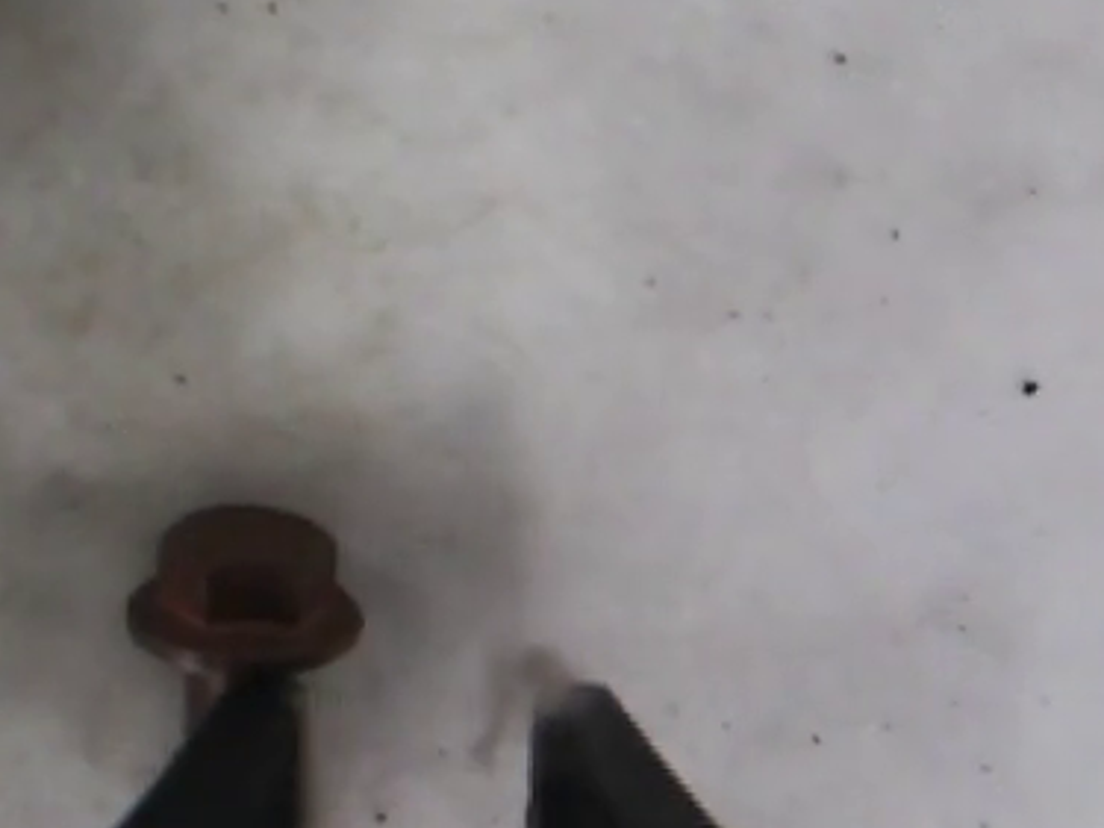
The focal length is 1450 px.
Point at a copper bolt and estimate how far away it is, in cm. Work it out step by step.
Location: (248, 590)
Edges: (127, 624), (337, 567)
Size in the image = sqrt((337 - 127)^2 + (624 - 567)^2) = 218 px
Actual size ≈ 1.9 cm
Distance from the camera = focal length * actual size / size in the image = 1450 * 1.9 / 218 = 12.6 cm
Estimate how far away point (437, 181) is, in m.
0.132
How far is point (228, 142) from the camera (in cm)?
13.0
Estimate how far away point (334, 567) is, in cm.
13.5
